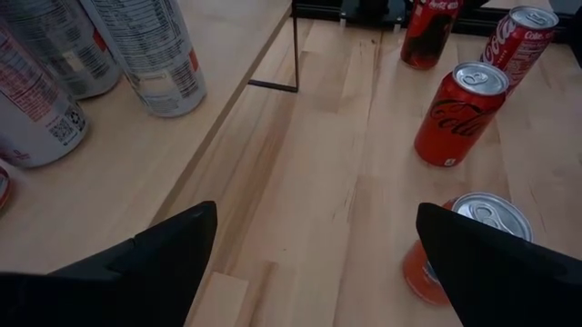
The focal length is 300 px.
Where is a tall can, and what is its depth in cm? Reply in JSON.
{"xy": [435, 13], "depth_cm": 43.1}
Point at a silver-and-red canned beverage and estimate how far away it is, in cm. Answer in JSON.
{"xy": [518, 42], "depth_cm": 37.0}
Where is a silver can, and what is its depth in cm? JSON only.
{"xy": [43, 123], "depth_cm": 20.4}
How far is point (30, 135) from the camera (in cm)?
20.4
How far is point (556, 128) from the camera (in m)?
0.42
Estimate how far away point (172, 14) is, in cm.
19.6
